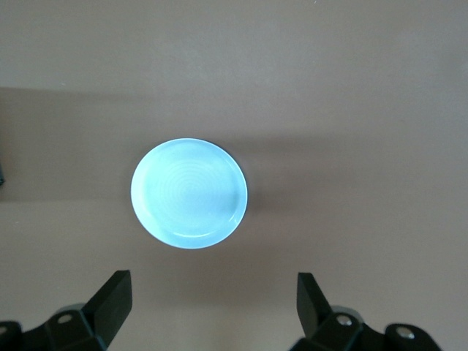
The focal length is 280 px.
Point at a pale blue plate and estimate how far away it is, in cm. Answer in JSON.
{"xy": [189, 186], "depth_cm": 46.4}
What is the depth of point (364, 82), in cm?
42.4
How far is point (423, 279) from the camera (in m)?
0.51
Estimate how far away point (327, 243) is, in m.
0.49
